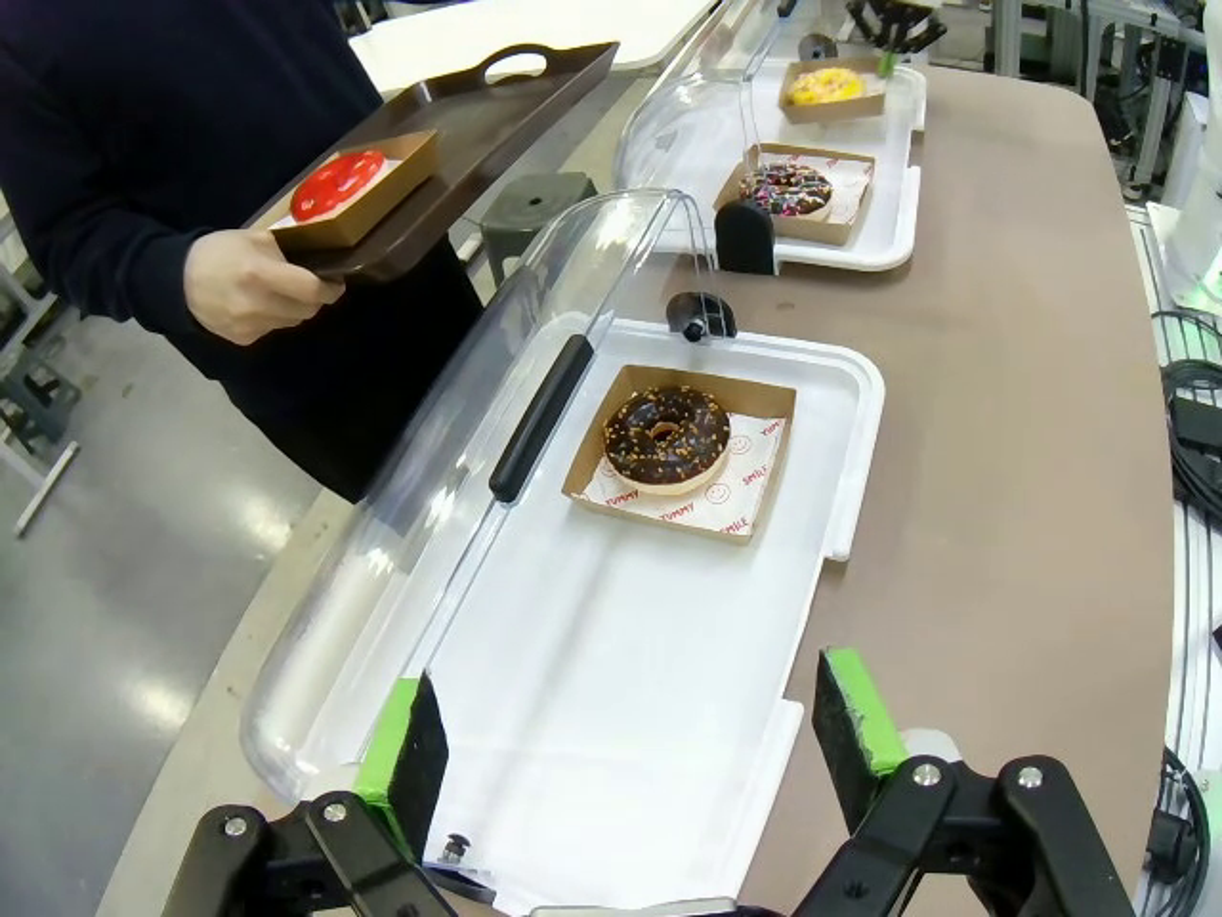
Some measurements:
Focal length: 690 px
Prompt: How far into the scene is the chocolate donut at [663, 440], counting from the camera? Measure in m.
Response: 0.494 m

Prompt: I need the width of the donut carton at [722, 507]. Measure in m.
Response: 0.148 m

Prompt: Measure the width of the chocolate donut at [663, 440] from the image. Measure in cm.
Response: 9.0 cm

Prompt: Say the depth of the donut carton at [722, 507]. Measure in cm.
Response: 48.1 cm

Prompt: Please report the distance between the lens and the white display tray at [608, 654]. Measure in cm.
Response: 44.0 cm

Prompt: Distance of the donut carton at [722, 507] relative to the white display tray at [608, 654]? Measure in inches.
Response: 5.1 in

